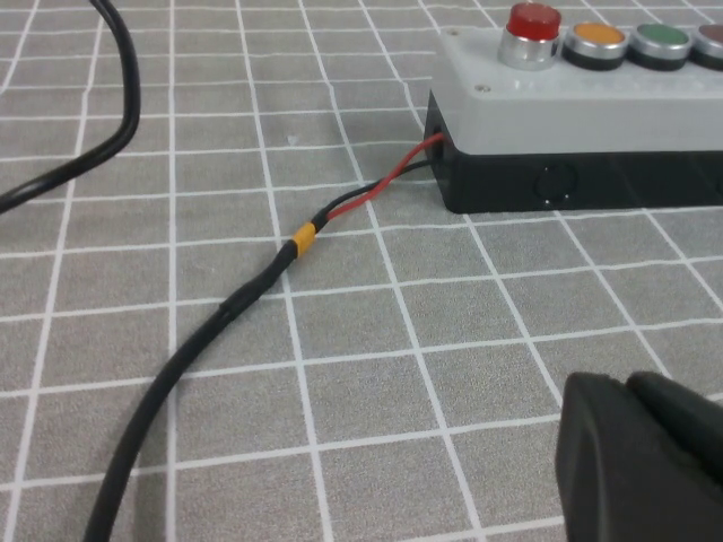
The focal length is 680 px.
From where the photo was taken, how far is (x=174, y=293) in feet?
0.979

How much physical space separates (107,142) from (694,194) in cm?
29.2

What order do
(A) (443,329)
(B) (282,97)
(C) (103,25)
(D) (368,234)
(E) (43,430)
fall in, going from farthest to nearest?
1. (C) (103,25)
2. (B) (282,97)
3. (D) (368,234)
4. (A) (443,329)
5. (E) (43,430)

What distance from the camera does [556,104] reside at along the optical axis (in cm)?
31.5

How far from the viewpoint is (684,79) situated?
12.90 inches

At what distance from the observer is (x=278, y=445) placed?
9.60 inches

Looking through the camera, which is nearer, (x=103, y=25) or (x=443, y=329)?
(x=443, y=329)

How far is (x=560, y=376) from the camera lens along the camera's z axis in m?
0.274

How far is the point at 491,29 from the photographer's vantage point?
35.2 centimetres

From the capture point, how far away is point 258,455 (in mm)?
241

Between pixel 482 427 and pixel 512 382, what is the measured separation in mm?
26

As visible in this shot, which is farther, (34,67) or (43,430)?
(34,67)

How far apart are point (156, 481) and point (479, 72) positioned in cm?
22.7

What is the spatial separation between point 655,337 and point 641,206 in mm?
93

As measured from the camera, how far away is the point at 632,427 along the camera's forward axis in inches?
3.74

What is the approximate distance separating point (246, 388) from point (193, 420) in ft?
0.075

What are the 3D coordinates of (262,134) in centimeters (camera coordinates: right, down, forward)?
(-5.3, -8.4, 39.8)

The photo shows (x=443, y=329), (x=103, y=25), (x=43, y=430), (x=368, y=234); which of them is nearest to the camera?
(x=43, y=430)

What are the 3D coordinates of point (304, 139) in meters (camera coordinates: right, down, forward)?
(-0.029, -0.082, 0.397)

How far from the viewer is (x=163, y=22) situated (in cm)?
50.1

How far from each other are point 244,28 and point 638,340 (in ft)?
1.169

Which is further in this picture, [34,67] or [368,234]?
[34,67]

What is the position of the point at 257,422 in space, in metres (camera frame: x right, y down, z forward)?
(-0.036, 0.052, 0.251)
